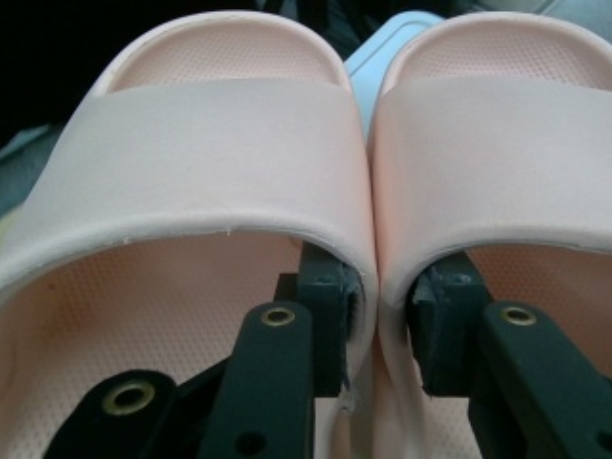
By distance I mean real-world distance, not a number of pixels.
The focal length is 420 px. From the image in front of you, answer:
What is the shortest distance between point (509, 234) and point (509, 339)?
0.077 ft

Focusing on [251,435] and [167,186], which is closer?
[251,435]

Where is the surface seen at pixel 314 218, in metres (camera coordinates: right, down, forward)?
(0.002, -0.002, 0.085)

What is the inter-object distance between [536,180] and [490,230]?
1.7cm

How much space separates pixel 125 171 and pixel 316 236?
0.140ft

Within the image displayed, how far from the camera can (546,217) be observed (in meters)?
0.07

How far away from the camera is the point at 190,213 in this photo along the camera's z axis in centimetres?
8.1

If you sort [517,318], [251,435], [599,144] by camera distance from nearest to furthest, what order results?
[251,435]
[517,318]
[599,144]

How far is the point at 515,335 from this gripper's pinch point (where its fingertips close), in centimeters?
5.3

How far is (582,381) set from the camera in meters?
0.05

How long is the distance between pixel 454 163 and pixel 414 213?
0.01 meters

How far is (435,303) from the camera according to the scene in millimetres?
73

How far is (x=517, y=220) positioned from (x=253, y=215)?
5.0 centimetres

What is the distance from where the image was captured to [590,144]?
0.09 metres

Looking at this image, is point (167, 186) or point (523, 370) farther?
point (167, 186)

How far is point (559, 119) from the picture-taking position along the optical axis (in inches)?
3.71

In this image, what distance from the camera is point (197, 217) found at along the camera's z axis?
0.265 feet

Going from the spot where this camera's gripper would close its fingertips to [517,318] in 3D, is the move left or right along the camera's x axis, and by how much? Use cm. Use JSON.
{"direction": "right", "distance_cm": 1.7}

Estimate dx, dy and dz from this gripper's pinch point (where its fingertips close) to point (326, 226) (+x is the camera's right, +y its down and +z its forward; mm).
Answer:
(-14, -7, -26)

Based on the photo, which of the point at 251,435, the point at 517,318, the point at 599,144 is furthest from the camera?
the point at 599,144

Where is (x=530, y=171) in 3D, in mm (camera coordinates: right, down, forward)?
(47, -12, 84)

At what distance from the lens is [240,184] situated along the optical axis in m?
0.09

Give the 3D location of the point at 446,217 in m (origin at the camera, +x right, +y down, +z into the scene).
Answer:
(0.029, -0.003, 0.083)

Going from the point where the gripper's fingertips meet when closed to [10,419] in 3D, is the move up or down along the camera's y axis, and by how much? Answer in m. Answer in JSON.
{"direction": "down", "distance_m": 0.040}

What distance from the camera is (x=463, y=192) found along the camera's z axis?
85 mm

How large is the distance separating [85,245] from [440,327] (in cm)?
6.8
